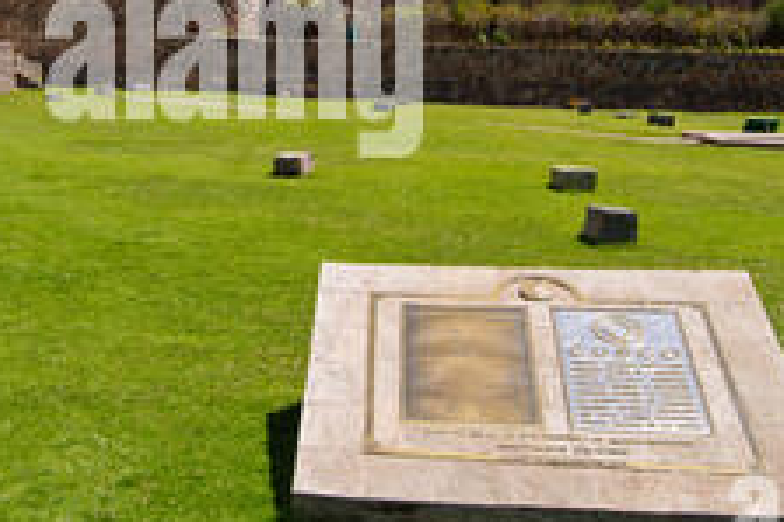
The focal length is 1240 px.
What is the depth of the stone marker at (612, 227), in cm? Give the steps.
Edges: (582, 225), (638, 225)
Real size parallel to the image plane ≈ 42.0 cm
Size in pixels = 638 − 582 = 56 px
Depth = focal length × real size ÷ size in pixels = 1240 × 42.0 ÷ 56 = 930.0 cm
